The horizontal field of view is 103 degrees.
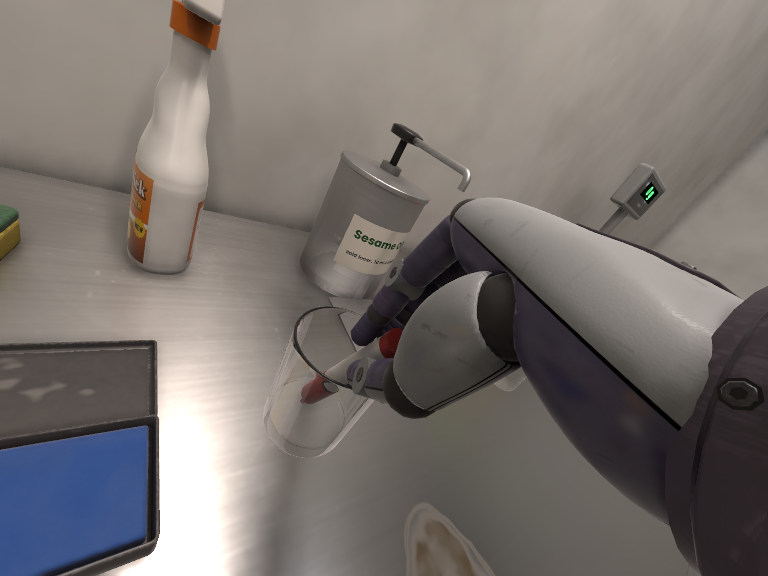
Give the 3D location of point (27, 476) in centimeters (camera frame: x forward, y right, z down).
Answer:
(15.1, -17.6, 9.3)

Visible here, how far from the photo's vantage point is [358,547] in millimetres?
205

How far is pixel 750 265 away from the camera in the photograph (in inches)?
52.09

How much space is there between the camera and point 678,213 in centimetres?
146.2

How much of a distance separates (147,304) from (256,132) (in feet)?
0.904

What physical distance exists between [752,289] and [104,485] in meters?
2.079

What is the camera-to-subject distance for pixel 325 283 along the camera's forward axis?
0.424 m

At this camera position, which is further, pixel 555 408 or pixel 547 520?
pixel 547 520

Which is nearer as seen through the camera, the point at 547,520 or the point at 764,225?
the point at 547,520

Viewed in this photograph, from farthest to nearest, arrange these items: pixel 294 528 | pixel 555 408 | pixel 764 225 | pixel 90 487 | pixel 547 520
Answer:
pixel 764 225
pixel 547 520
pixel 294 528
pixel 90 487
pixel 555 408

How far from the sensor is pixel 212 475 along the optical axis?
199 millimetres

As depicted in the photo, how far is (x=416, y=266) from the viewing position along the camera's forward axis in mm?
152

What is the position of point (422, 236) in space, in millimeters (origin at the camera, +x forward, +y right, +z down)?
(719, 90, -121)

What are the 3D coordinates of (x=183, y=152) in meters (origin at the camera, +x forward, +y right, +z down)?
(0.262, -0.172, -0.116)

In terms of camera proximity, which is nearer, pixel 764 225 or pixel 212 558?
pixel 212 558

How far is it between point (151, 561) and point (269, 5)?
19.75 inches

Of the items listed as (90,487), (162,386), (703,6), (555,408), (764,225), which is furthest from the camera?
(764,225)

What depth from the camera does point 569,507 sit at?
32.2 cm

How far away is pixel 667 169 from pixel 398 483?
144.4 centimetres

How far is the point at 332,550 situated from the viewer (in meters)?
0.197

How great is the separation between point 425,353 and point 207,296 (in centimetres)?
30.1

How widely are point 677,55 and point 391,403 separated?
1.112 meters

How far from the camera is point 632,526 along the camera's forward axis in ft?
1.129
